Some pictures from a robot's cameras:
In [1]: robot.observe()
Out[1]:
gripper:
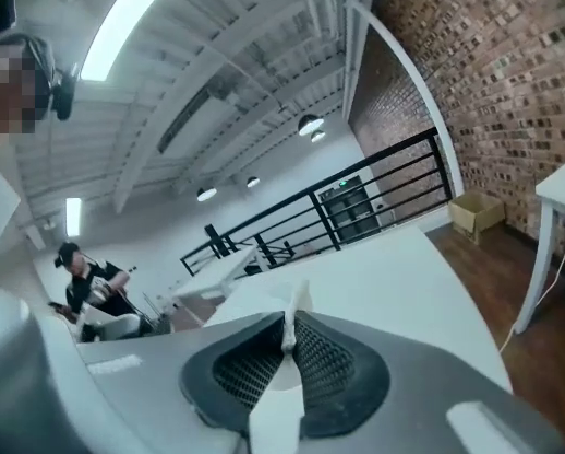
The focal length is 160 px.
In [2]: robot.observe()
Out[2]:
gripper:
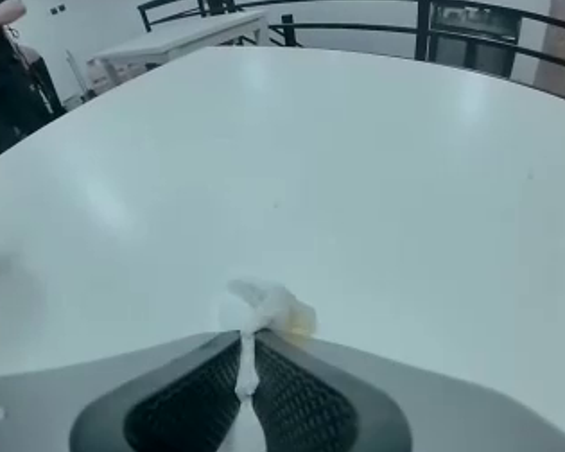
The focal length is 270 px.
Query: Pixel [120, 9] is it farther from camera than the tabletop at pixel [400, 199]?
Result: yes
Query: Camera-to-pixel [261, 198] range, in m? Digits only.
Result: 0.17
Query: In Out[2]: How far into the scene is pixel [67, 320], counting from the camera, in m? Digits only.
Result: 0.12
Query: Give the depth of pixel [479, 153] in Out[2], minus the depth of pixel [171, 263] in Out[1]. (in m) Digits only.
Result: -3.64
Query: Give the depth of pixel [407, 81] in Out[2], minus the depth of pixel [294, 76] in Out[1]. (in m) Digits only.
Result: -2.06
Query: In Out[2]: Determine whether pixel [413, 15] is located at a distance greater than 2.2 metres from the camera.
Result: yes
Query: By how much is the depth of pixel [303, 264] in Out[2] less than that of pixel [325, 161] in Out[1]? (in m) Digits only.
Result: 4.95
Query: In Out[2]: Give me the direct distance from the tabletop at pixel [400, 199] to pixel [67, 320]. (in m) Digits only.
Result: 0.20
